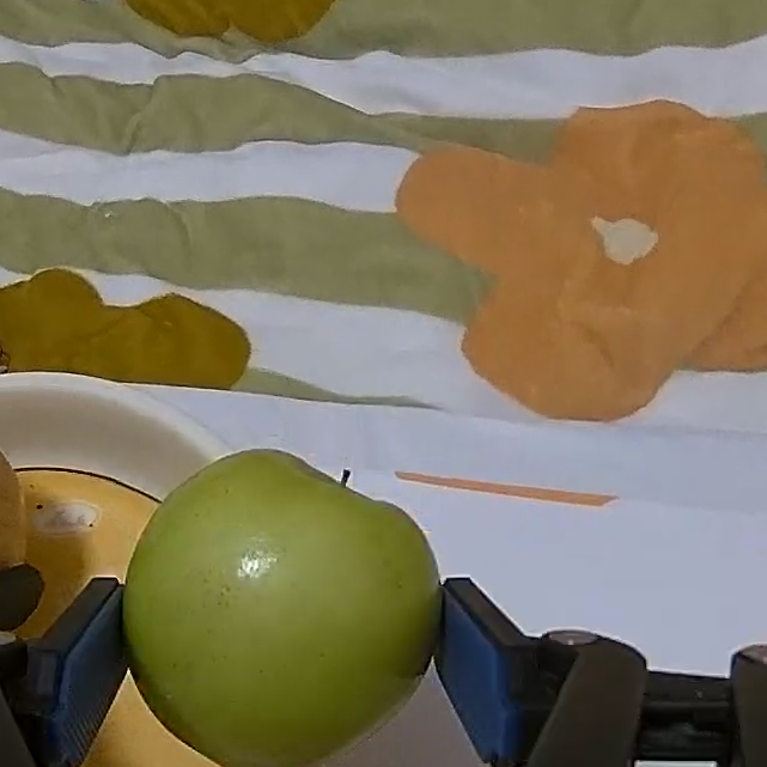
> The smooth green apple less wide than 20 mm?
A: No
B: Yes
A
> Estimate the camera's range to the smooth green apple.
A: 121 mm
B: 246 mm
A
